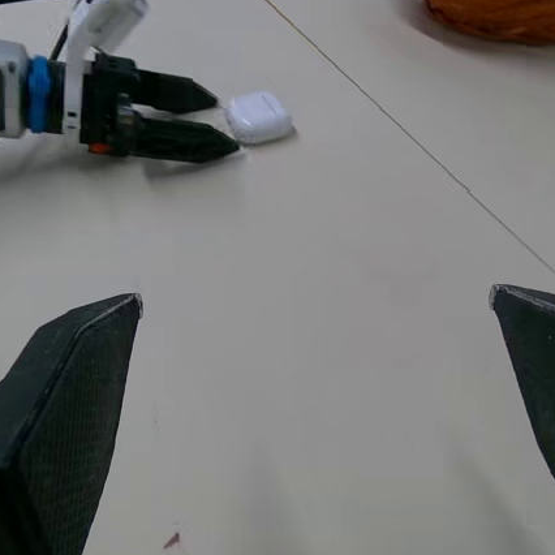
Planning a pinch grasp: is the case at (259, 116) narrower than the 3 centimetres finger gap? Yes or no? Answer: no
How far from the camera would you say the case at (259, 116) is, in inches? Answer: 15.4 inches
